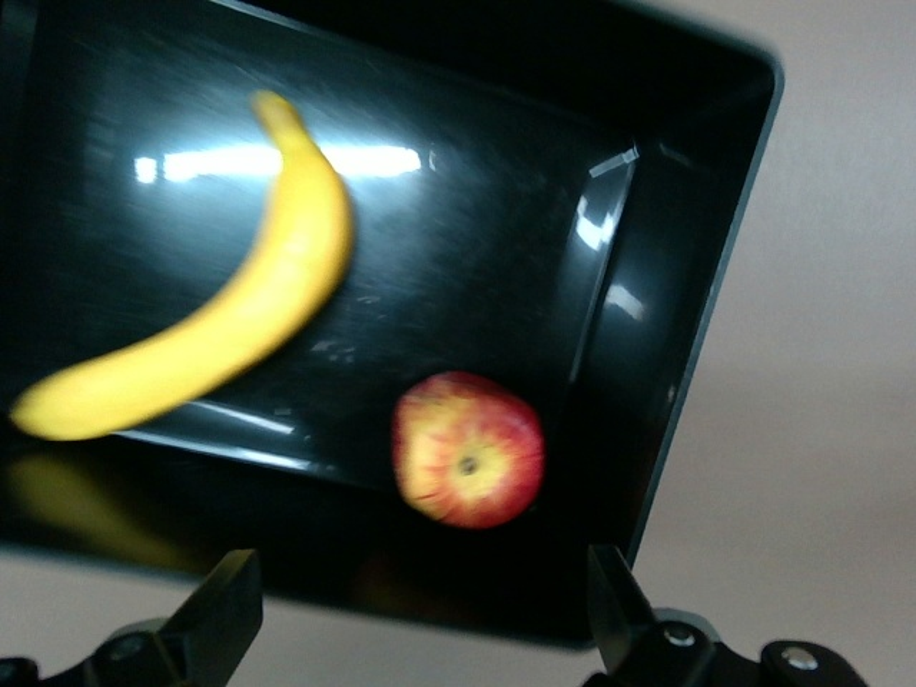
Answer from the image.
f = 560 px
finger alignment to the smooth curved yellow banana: Left by 7 cm, up by 9 cm.
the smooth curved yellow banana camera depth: 25 cm.
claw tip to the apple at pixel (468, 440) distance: 8 cm.
